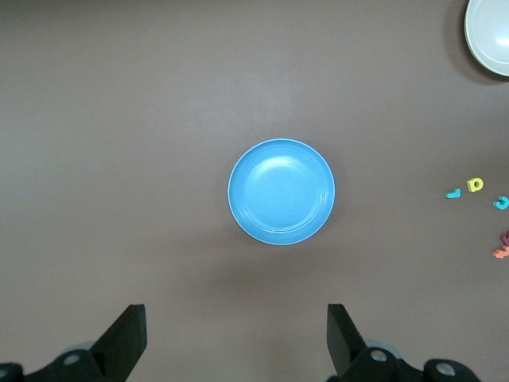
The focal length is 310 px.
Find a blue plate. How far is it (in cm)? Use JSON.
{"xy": [281, 190], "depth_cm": 58.5}
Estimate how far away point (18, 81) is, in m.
0.562
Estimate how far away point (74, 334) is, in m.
0.626
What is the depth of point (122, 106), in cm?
56.9
